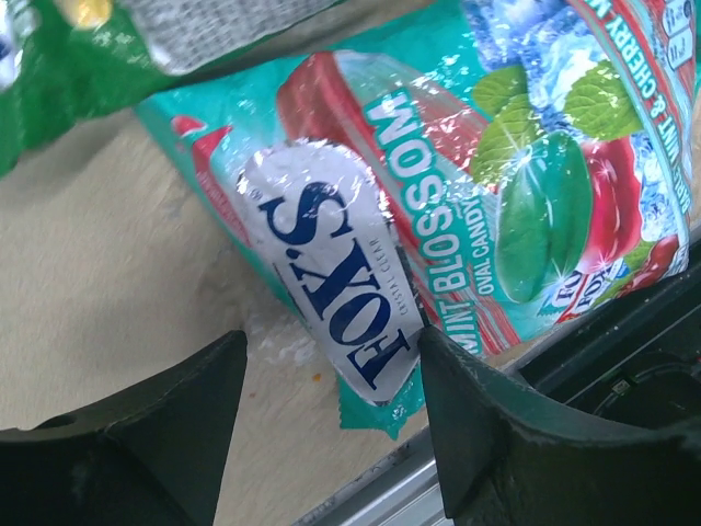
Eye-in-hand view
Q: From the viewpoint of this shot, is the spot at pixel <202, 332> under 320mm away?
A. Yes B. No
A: A. Yes
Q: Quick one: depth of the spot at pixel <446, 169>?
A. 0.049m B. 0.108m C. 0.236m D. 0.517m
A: B. 0.108m
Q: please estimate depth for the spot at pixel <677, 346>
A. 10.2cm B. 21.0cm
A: B. 21.0cm
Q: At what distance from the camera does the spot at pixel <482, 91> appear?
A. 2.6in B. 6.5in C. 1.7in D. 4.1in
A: D. 4.1in
